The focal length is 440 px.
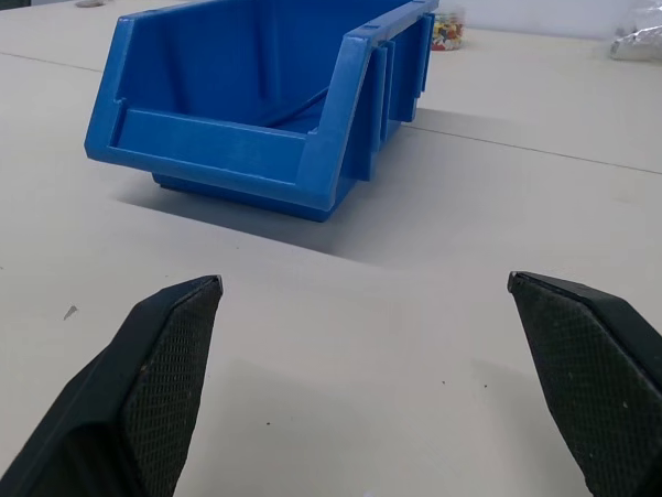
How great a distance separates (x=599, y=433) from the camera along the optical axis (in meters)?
0.070

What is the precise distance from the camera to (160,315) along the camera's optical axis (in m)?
0.074

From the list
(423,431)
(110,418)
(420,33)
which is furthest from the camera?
(420,33)

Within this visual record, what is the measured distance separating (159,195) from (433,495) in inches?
7.38

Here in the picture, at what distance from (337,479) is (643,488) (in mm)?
68

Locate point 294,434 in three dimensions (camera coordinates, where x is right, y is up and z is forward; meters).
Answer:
(-0.010, -0.050, 0.116)

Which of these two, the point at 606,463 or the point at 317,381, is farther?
the point at 317,381

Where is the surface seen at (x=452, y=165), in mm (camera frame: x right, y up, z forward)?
(72, 49, 260)

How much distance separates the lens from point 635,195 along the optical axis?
236 mm

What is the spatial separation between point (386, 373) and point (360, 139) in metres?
0.108

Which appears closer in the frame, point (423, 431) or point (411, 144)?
point (423, 431)

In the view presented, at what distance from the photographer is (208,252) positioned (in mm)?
190

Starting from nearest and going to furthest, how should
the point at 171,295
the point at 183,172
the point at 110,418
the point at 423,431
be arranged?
the point at 110,418 → the point at 171,295 → the point at 423,431 → the point at 183,172

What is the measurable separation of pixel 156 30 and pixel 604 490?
0.235m

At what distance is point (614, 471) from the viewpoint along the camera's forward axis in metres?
0.067

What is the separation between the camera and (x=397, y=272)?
179 mm

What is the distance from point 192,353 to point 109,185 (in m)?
0.187

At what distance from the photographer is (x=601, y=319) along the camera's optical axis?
0.073 m

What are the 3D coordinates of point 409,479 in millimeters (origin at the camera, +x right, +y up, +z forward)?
(20, -59, 110)

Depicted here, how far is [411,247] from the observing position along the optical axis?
0.634 ft

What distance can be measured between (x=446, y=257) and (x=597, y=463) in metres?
0.121

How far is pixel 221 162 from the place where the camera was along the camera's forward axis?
0.179 meters
